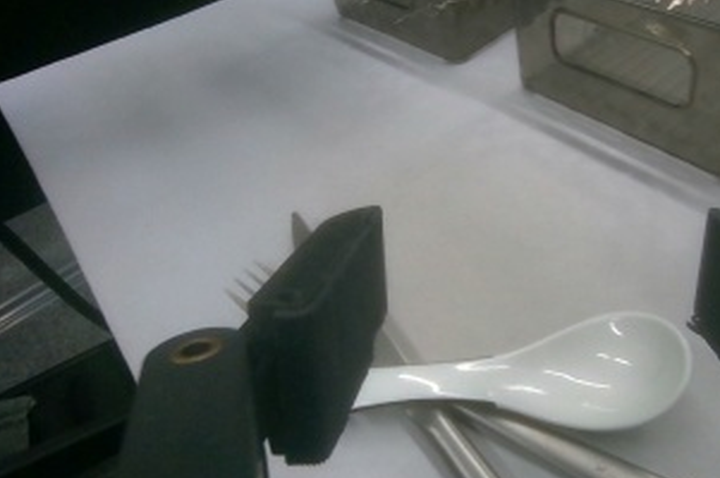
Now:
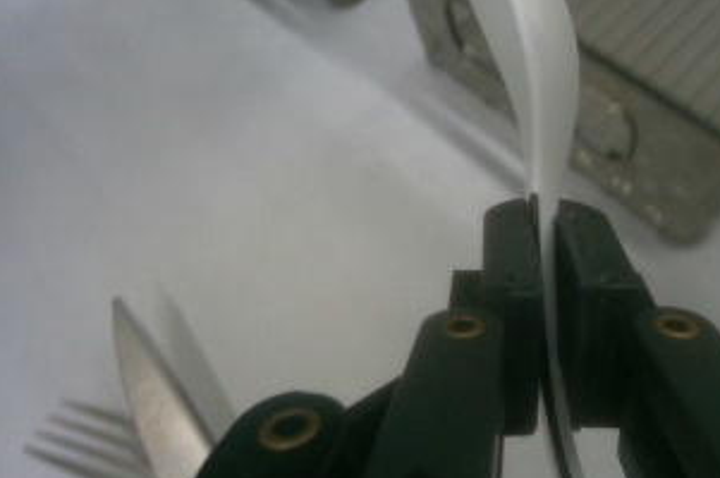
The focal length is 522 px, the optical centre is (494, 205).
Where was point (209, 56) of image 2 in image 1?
[353, 91]
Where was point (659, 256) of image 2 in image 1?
[719, 194]
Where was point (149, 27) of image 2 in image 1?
[308, 77]
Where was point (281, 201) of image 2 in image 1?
[412, 170]
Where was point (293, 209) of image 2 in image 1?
[422, 174]
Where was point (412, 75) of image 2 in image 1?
[511, 97]
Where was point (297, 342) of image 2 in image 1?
[429, 254]
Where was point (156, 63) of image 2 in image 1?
[313, 96]
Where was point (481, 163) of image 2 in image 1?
[570, 143]
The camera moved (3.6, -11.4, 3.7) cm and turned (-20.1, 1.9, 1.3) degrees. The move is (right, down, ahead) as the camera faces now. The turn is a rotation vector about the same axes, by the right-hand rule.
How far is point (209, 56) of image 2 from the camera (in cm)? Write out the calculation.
Same point in image 1: (353, 91)
Lens distortion: small
With the camera's turn undone = (353, 91) rotated by (20.1, -1.9, -1.3) degrees = (305, -125)
Parallax in y = -125 - 56 = -181 px
Pixels from centre = -125 - 205 = -330 px
Depth = (focal length × move down - pixels from centre × move ahead) / parallax = (522 × (-11.4) - (-330) × 3.7) / (-181) = (-5950.8 - (-1221)) / (-181) = -4729.8 / (-181) = 26.1 cm
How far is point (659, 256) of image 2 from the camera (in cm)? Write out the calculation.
Same point in image 1: (719, 194)
Lens distortion: small
With the camera's turn undone = (719, 194) rotated by (20.1, -1.9, -1.3) degrees = (712, -2)
Parallax in y = -2 - 256 = -258 px
Pixels from centre = -2 - 205 = -207 px
Depth = (focal length × move down - pixels from centre × move ahead) / parallax = (522 × (-11.4) - (-207) × 3.7) / (-258) = (-5950.8 - (-765.9)) / (-258) = -5184.9 / (-258) = 20.1 cm
